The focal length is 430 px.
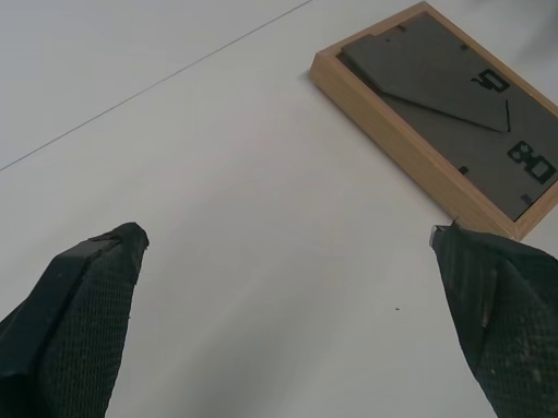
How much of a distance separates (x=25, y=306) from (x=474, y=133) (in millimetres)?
265

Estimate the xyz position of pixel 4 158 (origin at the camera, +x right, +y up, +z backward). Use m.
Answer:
(-0.151, 0.028, -0.226)

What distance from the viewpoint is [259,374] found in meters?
0.201

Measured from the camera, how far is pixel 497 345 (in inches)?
3.06

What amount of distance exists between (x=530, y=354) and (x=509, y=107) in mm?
256

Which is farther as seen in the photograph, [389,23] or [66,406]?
[389,23]

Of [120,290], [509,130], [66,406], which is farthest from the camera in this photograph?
[509,130]

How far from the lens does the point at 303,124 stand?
27.7 centimetres

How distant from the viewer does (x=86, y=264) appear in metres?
0.073

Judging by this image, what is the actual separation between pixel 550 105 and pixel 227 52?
0.220 meters

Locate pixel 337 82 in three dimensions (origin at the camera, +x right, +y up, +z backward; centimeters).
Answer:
(3.7, 8.1, -27.6)

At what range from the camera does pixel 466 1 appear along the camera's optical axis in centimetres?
36.3

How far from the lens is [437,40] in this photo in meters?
0.302

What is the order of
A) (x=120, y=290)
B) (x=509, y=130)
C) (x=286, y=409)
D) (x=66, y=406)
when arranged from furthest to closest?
(x=509, y=130)
(x=286, y=409)
(x=120, y=290)
(x=66, y=406)

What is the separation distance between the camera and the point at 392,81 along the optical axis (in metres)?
0.273

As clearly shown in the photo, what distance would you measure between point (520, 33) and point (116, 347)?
0.391 m

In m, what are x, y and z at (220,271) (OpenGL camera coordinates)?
(-0.031, -0.032, -0.222)

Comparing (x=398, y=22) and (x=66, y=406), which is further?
(x=398, y=22)

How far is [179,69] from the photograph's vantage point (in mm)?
280

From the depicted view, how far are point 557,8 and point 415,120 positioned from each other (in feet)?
0.756

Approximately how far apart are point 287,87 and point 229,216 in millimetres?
105

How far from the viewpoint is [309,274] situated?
0.231 meters

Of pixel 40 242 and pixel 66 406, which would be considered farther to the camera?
pixel 40 242
